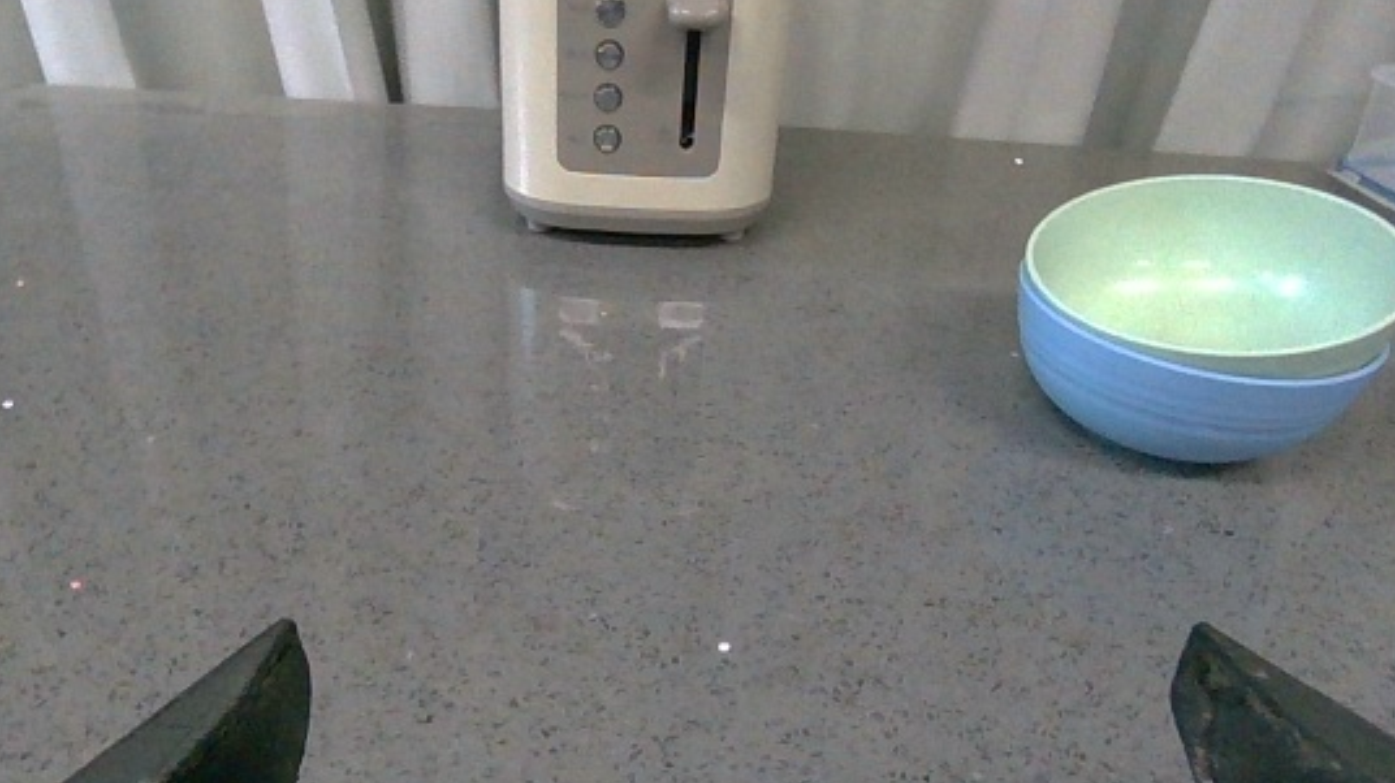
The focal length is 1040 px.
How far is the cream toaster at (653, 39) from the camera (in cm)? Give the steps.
True size ~ 14.1 cm
Opposite edges: (502, 33), (785, 46)
Apparent size = sqrt((785 - 502)**2 + (46 - 33)**2) = 283 px
Distance from the camera = focal length * true size / apparent size = 1040 * 14.1 / 283 = 51.8 cm
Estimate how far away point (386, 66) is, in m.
0.804
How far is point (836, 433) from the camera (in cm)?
41.7
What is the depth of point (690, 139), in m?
0.534
